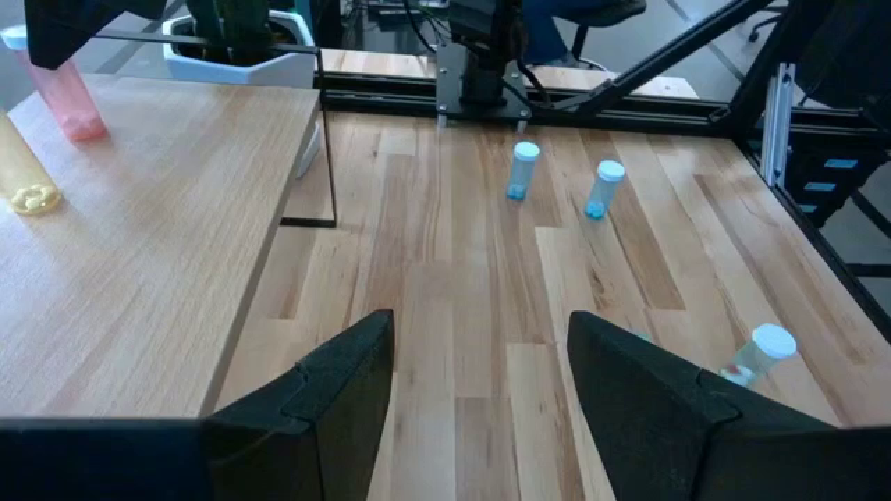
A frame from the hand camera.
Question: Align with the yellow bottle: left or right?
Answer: Hmm, left.

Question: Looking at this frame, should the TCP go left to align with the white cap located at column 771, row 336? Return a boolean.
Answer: False

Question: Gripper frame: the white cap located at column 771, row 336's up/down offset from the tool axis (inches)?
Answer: Moving 4.5 inches down aligns it.

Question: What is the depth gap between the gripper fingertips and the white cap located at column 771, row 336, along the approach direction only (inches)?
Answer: About 7.7 inches.

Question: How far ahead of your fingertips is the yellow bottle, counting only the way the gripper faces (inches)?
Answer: The yellow bottle is 5.4 inches ahead.

